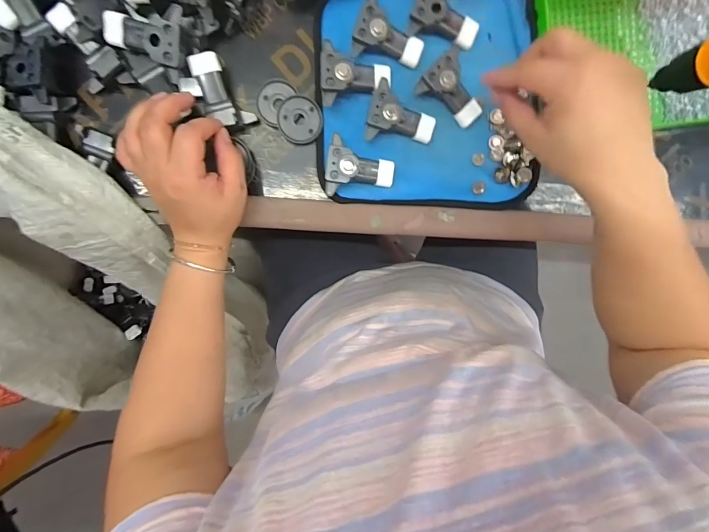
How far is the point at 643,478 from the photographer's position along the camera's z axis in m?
0.20

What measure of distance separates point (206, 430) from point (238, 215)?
0.19m

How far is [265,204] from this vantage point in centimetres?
35.4

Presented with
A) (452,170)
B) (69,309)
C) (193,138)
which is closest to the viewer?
(193,138)

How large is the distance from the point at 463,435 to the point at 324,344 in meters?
0.19

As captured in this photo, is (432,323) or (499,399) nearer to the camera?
(499,399)

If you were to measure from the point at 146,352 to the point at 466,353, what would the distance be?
280 millimetres

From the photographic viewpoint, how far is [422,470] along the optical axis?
222 mm

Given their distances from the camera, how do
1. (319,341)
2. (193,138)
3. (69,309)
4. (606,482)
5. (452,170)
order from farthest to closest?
(69,309)
(319,341)
(452,170)
(193,138)
(606,482)

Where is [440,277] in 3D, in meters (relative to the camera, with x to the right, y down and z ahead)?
(0.107, 0.014, 0.447)

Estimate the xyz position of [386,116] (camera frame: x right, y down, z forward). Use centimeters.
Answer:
(3.1, -13.9, 33.6)

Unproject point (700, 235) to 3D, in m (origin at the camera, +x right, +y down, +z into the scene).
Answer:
(0.367, -0.033, 0.374)

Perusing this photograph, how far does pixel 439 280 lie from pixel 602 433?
233 millimetres

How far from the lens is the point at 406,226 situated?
0.37m

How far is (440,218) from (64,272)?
641mm

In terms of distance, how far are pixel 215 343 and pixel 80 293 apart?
1.598 ft

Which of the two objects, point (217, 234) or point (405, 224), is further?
point (405, 224)

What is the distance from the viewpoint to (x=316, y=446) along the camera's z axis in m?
0.26

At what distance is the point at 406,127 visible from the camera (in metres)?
0.34

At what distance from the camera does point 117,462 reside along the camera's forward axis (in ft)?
0.97

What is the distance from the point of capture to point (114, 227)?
35.2 cm

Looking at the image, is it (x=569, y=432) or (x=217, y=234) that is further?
(x=217, y=234)

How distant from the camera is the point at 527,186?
14.26 inches
